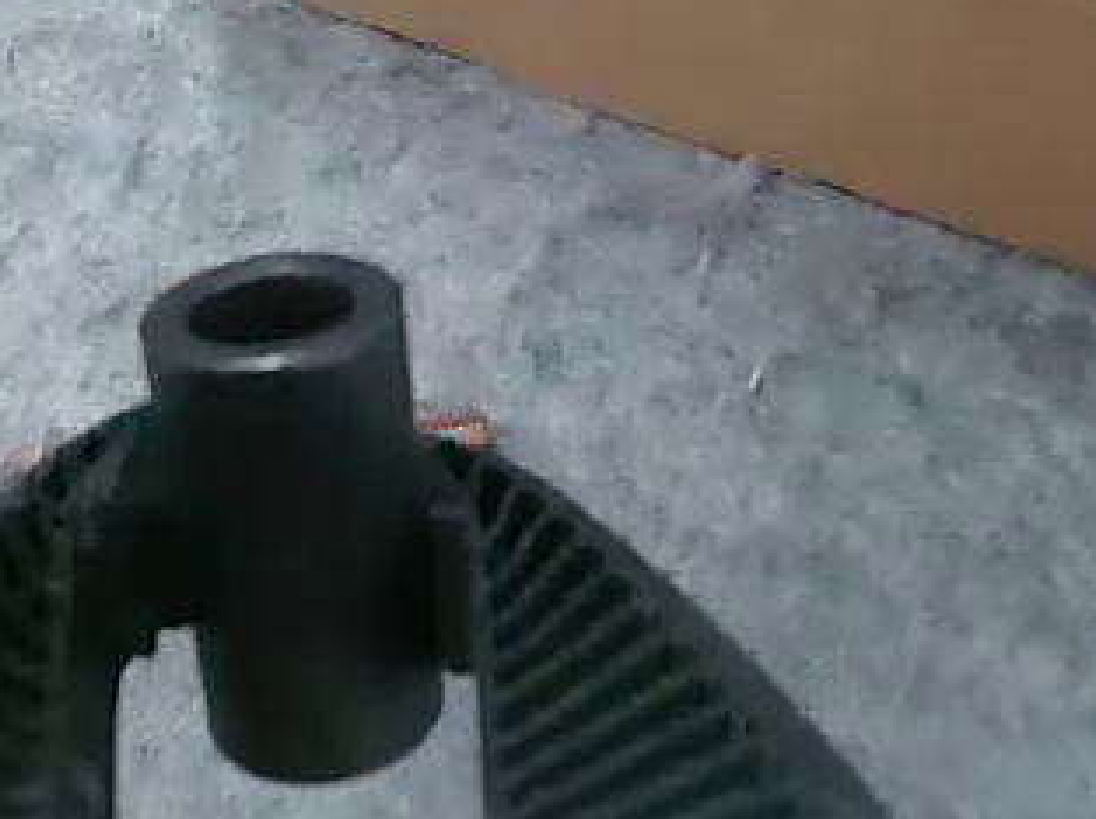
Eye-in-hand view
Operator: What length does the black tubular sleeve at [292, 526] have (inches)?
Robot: 1.6 in
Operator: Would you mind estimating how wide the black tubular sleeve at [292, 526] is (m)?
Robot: 0.023 m
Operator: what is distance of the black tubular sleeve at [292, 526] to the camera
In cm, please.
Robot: 11.5 cm
